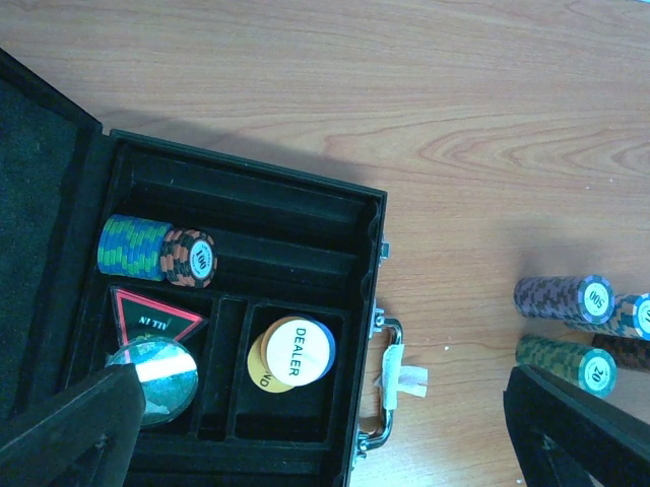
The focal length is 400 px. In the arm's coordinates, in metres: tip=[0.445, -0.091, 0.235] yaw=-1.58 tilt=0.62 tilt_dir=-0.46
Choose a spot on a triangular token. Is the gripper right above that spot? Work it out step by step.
Triangular token: pixel (140, 315)
Going straight down, the gripper lands at: (240, 325)
Gap right in the picture ≈ -0.067 m
Gap up in the picture ≈ 0.008 m
Picture right, in the arm's axes = (cos(yaw), sin(yaw)) = (cos(-1.58), sin(-1.58)) = (-0.009, -1.000)
Picture up, in the arm's axes = (-sin(yaw), cos(yaw)) = (1.000, -0.009)
Move = gap right · picture right + gap up · picture up = -0.067 · (-0.009, -1.000) + 0.008 · (1.000, -0.009) = (0.009, 0.067) m
Goal = tip + move = (0.445, -0.091) + (0.009, 0.067) = (0.454, -0.024) m
Distance to move = √(0.009² + 0.067²) = 0.068 m
Lined up (within 0.02 m)? 0.068 ≥ 0.02, so no
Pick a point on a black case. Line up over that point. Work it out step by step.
Black case: pixel (297, 235)
Going straight down, the gripper lands at: (240, 325)
Gap right in the picture ≈ 0.042 m
Gap up in the picture ≈ 0.067 m
Picture right, in the arm's axes = (cos(yaw), sin(yaw)) = (cos(-1.58), sin(-1.58)) = (-0.009, -1.000)
Picture up, in the arm's axes = (-sin(yaw), cos(yaw)) = (1.000, -0.009)
Move = gap right · picture right + gap up · picture up = 0.042 · (-0.009, -1.000) + 0.067 · (1.000, -0.009) = (0.067, -0.043) m
Goal = tip + move = (0.445, -0.091) + (0.067, -0.043) = (0.512, -0.134) m
Distance to move = √(0.067² + (-0.043)²) = 0.080 m
Lined up already (within 0.02 m)? 0.080 ≥ 0.02, so no
